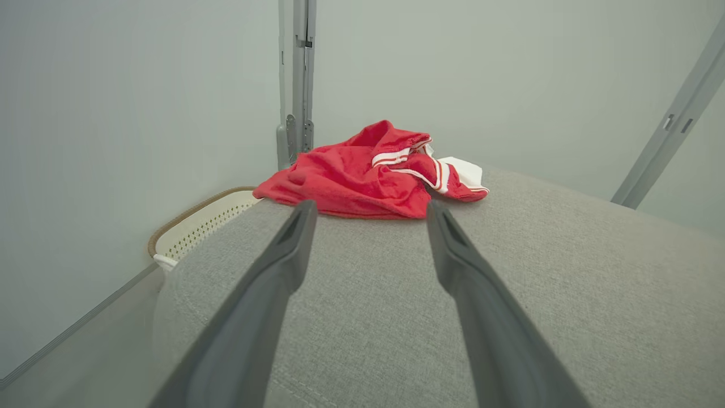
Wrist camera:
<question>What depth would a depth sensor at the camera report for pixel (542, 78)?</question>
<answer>23.9 inches.</answer>
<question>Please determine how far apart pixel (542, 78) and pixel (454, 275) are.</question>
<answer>27.7 inches.</answer>
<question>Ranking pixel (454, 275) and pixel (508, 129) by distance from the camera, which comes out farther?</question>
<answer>Pixel (508, 129).</answer>
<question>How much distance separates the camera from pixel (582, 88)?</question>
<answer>23.1 inches.</answer>
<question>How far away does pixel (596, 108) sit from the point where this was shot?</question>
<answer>23.4 inches.</answer>
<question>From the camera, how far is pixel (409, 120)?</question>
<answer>29.8 inches.</answer>
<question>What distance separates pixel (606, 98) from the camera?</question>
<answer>22.8 inches.</answer>
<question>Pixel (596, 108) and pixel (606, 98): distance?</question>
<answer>1.0 inches.</answer>
